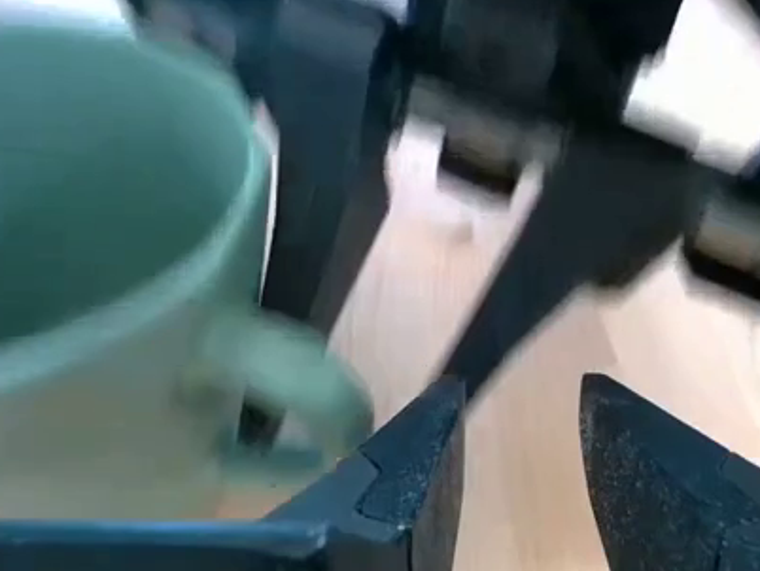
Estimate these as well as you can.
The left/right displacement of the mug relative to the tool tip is 66 mm left.
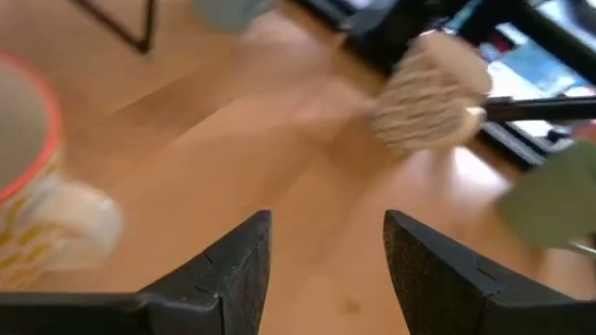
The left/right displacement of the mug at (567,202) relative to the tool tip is 247 mm right.
